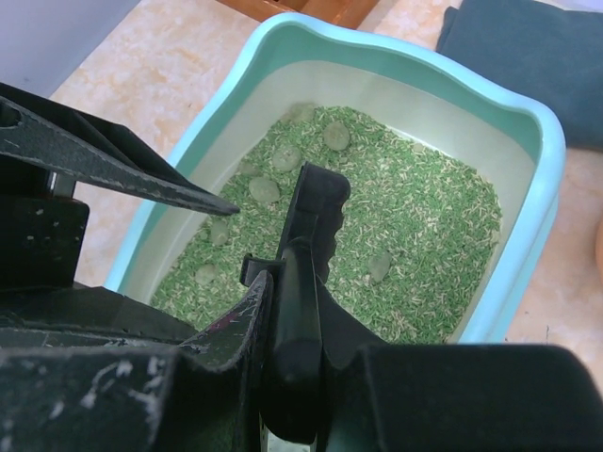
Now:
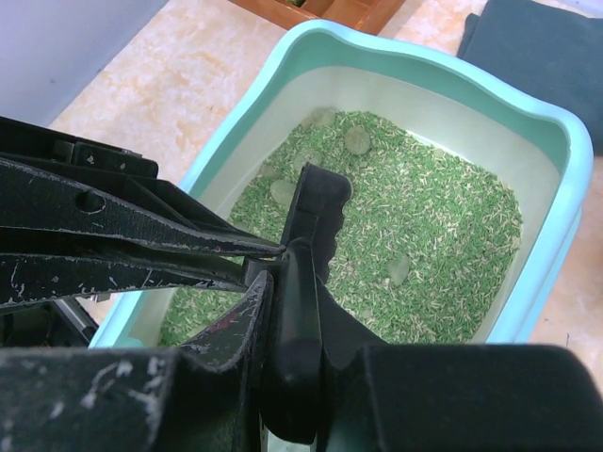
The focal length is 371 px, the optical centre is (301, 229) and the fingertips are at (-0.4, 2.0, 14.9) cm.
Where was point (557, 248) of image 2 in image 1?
[531, 241]
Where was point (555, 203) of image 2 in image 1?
[529, 196]
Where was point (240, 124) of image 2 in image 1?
[214, 120]
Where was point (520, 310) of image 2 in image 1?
[495, 304]
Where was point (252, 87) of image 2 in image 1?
[226, 80]
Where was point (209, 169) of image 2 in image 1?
[184, 167]
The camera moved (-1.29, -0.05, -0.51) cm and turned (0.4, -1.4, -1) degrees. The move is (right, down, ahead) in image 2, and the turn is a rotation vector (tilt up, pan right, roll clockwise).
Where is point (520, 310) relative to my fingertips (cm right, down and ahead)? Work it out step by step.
In image 1: (495, 304)
Lens distortion: small, but the point shifts too little to triangulate reliably
Depth ≈ 24.4 cm
Right of the camera ≈ 14.6 cm
Down from the camera ≈ 5.4 cm
From the fingertips = (right, down, depth) - fingertips = (14.6, 5.4, 24.4) - (-0.4, 2.0, 14.9) = (15.0, 3.4, 9.5) cm
Between the fingers? no
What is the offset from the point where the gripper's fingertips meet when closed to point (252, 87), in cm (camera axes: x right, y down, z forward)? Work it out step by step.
In image 1: (226, 80)
Lens distortion: small, but the point shifts too little to triangulate reliably
Depth ≈ 33.7 cm
Right of the camera = (x - centre x) · depth / focal length = (252 - 301) · 33.7 / 371 = -4.5 cm
Down from the camera = (y - centre y) · depth / focal length = (87 - 229) · 33.7 / 371 = -12.9 cm
From the fingertips = (right, down, depth) - fingertips = (-4.5, -12.9, 33.7) - (-0.4, 2.0, 14.9) = (-4.1, -14.9, 18.8) cm
Between the fingers? no
